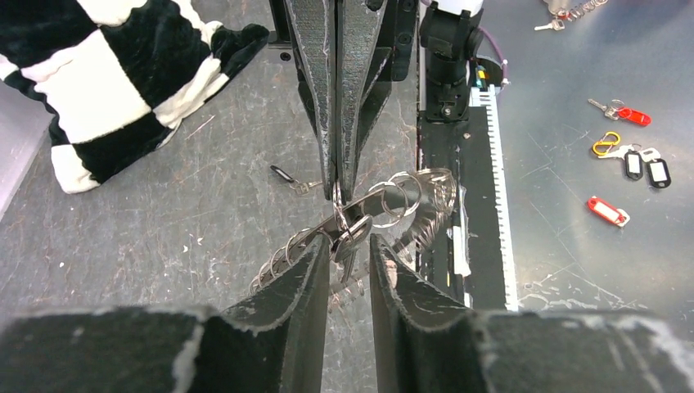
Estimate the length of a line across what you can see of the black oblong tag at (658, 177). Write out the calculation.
Actual span ≈ 4.4 cm
Endpoints: (655, 159), (661, 188)
Span in pixels = √((661 - 655)² + (188 - 159)²) = 30 px
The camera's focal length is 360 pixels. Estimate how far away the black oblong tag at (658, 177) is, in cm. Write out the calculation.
Distance from the camera = focal length · actual span / span in pixels = 360 · 4.4 / 30 = 52.8 cm
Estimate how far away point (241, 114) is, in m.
0.64
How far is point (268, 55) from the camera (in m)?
0.70
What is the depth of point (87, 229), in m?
0.57
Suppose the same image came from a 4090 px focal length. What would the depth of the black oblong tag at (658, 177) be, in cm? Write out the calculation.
Distance from the camera = focal length · actual span / span in pixels = 4090 · 4.4 / 30 = 599.9 cm
